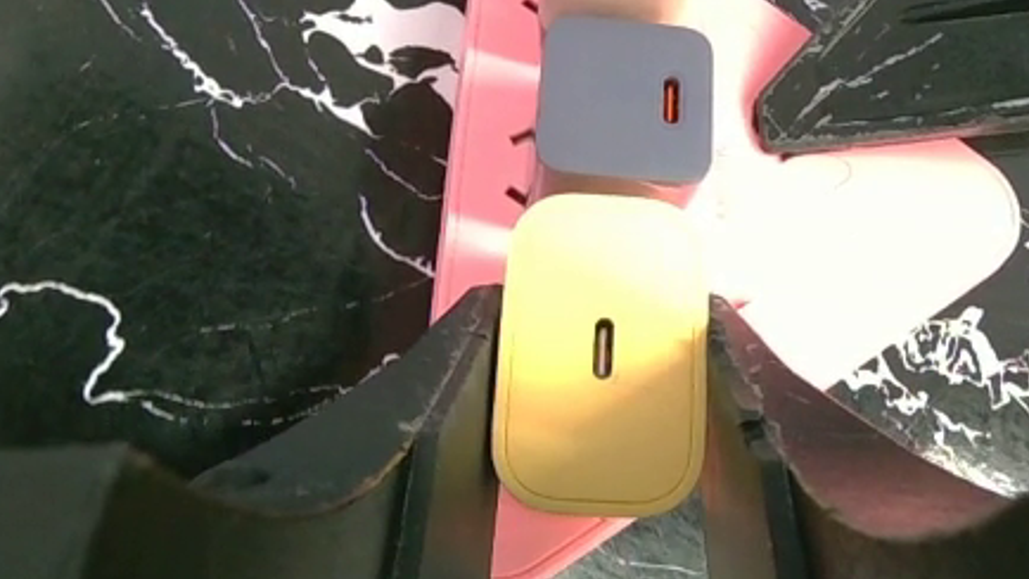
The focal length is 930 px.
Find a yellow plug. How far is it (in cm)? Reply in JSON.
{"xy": [598, 425], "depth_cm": 12.1}
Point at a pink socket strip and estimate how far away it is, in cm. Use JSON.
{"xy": [840, 247], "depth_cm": 18.1}
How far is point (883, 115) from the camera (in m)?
0.18
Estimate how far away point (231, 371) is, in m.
0.17
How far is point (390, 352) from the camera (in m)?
0.19
